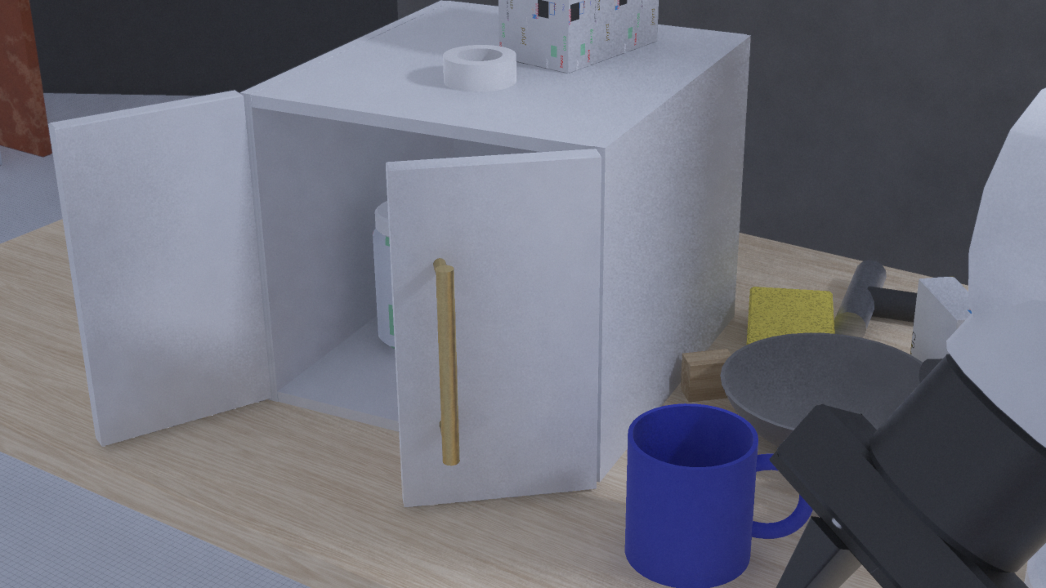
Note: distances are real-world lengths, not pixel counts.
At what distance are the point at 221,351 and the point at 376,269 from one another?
0.14 metres

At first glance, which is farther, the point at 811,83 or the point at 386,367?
the point at 811,83

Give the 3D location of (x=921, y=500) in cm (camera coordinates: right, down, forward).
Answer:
(12.7, 6.6, 46.9)

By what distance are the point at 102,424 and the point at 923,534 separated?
0.70 metres

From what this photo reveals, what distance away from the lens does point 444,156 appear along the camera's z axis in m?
1.28

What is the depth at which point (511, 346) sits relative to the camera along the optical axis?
3.066 ft

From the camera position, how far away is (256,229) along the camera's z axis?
1.05 meters

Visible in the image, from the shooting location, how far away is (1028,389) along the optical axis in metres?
0.45

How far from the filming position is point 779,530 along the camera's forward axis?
90.7 centimetres

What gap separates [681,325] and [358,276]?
10.43 inches

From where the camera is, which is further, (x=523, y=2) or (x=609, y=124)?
(x=523, y=2)

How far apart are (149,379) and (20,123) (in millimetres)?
3142

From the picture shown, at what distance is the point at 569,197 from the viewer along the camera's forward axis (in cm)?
89.8

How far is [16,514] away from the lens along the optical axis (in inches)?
94.30

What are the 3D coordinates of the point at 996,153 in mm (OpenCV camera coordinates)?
(469, -139, 1461)

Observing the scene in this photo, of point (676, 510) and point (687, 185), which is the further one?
point (687, 185)

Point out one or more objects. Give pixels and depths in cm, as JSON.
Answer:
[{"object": "mug", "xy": [695, 504], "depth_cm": 86.8}]

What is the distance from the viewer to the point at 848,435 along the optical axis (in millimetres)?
505
